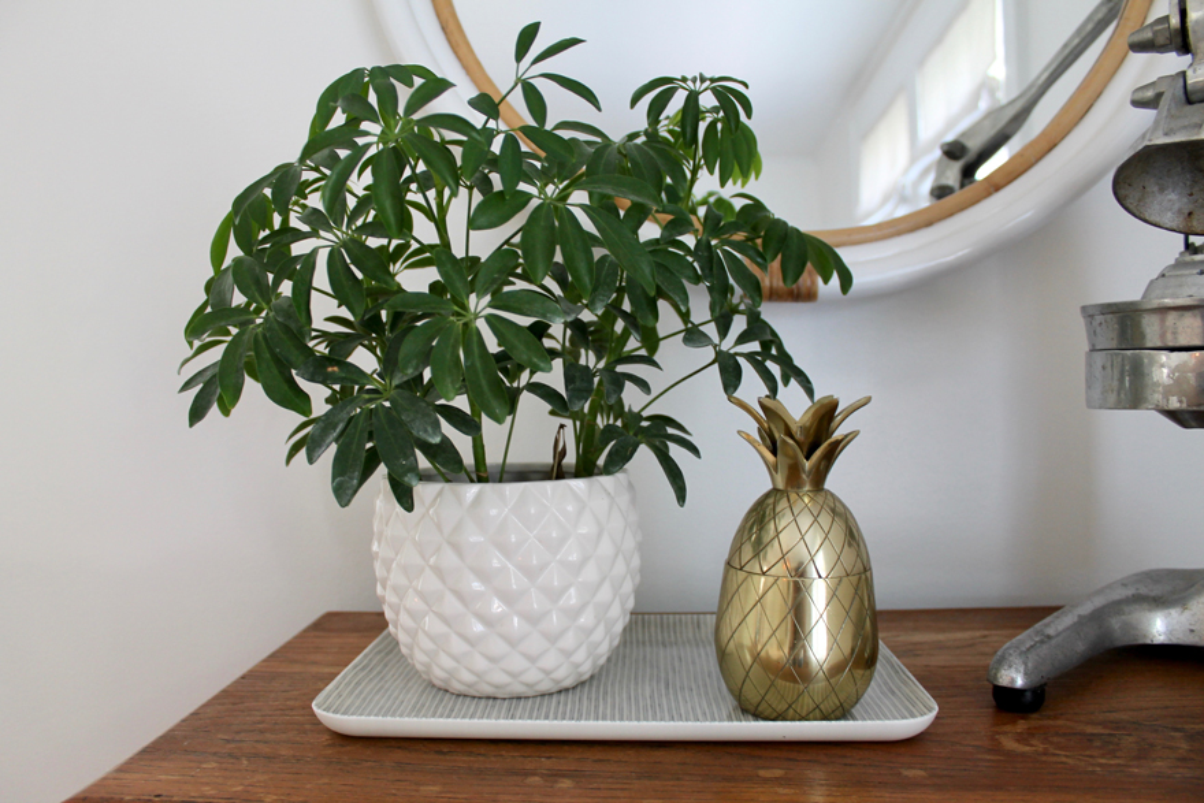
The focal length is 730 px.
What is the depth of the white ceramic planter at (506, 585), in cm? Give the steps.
Edges: (375, 576), (640, 576)
True size ≈ 22.4 cm
Size in the image = 640 - 375 = 265 px
Distance = focal length * true size / size in the image = 730 * 22.4 / 265 = 61.7 cm
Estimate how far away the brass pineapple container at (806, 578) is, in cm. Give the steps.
Edges: (778, 400), (778, 719)
True size ≈ 25.6 cm
Size in the image = 719 - 400 = 319 px
Distance = focal length * true size / size in the image = 730 * 25.6 / 319 = 58.6 cm
